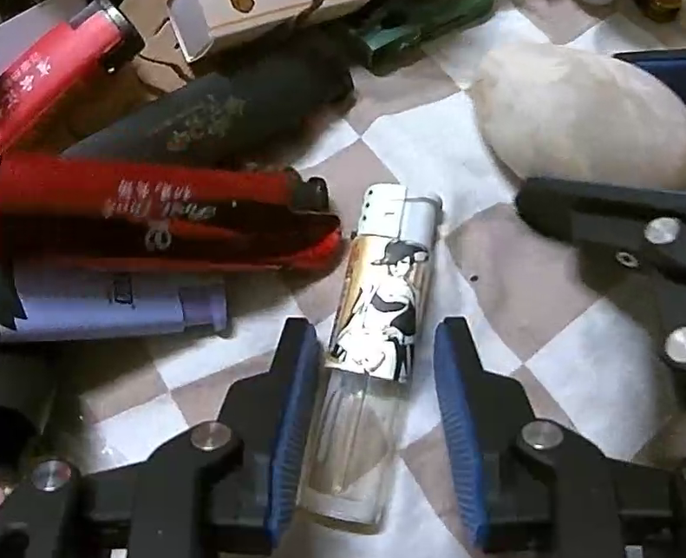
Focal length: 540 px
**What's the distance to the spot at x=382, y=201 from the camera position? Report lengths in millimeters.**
126mm

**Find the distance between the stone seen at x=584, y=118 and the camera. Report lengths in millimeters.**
118mm

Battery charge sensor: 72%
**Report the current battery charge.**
The battery charge is at 72%.

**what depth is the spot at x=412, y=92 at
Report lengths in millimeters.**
143mm

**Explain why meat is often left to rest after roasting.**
Resting lets the juices settle back through the meat so it stays moist when sliced.

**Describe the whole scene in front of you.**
A clear lighter with a white top and a picture of a figure on it lies between two black and blue gripper fingers on a checkered surface. To the left are several tube-like items in red, black and lavender, and a pale, smooth, rounded object sits at the upper right. Part of another black mechanism with silver screws is visible at the right edge.

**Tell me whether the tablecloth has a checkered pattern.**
Yes, it does.

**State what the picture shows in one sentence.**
The picture shows a robot gripper positioned around a lighter on a cluttered, checkered surface.

